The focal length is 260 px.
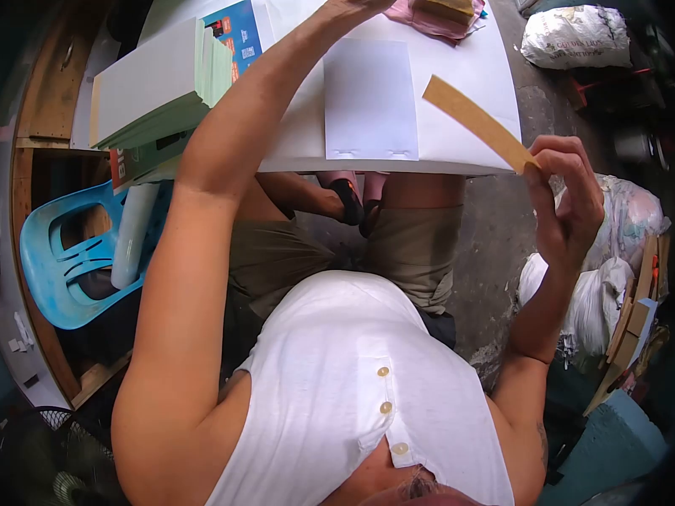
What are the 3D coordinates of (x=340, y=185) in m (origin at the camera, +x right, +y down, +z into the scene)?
(0.010, -0.185, 0.694)

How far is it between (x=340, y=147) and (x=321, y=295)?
0.723 feet

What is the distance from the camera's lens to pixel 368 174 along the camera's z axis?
2.412 ft

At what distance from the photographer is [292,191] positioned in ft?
1.905

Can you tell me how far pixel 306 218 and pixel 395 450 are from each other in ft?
3.163

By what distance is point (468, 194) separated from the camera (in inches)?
40.37

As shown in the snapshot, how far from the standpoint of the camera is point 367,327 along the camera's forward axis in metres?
0.306

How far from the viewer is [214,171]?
19.2cm

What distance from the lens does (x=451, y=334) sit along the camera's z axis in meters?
0.466

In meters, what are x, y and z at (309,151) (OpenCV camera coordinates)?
(-0.032, -0.117, 0.284)

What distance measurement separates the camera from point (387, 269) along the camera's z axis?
0.477 metres

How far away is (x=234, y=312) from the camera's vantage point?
1.107 metres

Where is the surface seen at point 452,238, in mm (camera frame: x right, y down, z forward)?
(207, -25, 431)

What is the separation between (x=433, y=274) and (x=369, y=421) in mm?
326

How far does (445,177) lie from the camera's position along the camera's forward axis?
37.7 centimetres

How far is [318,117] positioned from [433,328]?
404 mm
